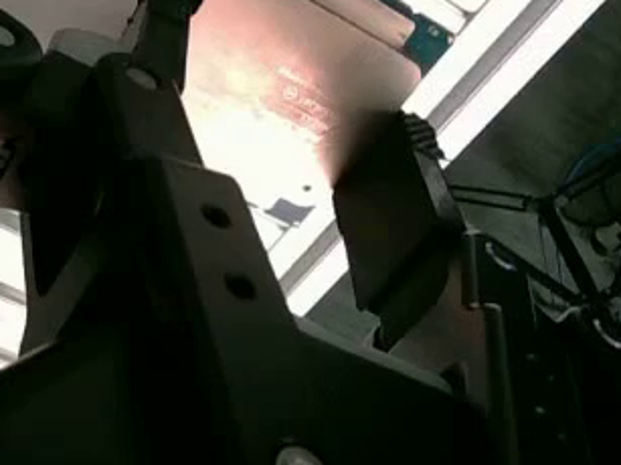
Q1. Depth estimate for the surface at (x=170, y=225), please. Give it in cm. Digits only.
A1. 8.1

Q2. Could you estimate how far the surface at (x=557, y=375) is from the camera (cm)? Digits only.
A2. 9.9

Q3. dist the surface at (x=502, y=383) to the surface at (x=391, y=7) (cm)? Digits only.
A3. 7.3

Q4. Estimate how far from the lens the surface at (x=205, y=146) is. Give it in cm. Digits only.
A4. 15.2

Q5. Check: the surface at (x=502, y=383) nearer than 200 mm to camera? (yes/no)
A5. Yes.

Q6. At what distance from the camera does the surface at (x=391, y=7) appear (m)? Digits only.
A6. 0.139

